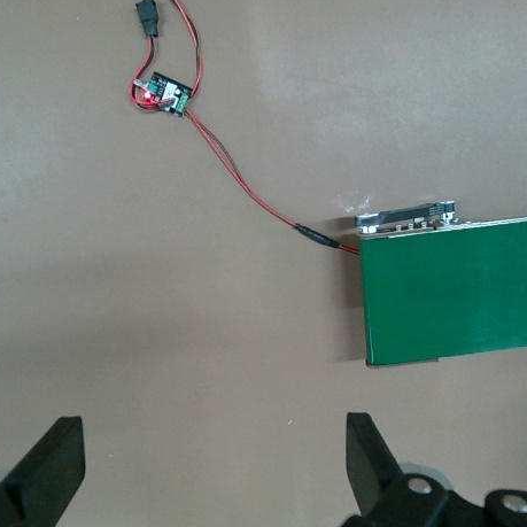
Tell me the width of the small circuit board in the real world. In inches, please. Format: JSON

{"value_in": 1.3}

Estimate the actual length of the small circuit board. In inches, please. Format: JSON

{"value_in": 2.0}

Please report the distance between the lens and the small circuit board. In inches, please. Format: JSON

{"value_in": 20.1}

